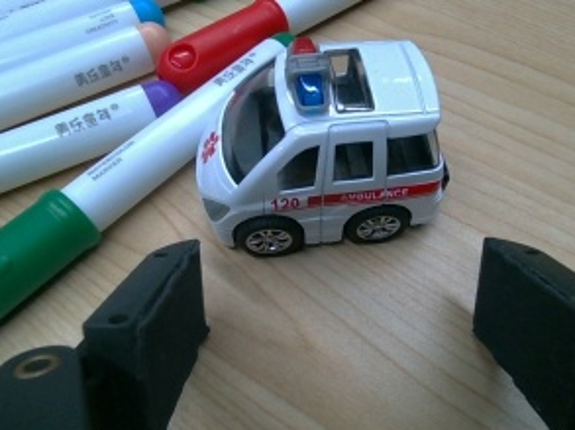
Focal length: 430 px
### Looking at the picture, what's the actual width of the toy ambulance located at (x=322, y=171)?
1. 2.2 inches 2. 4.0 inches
1

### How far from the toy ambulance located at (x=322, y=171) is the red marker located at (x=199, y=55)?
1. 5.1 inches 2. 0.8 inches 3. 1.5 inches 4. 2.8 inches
4

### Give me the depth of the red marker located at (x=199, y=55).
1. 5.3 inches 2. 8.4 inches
1

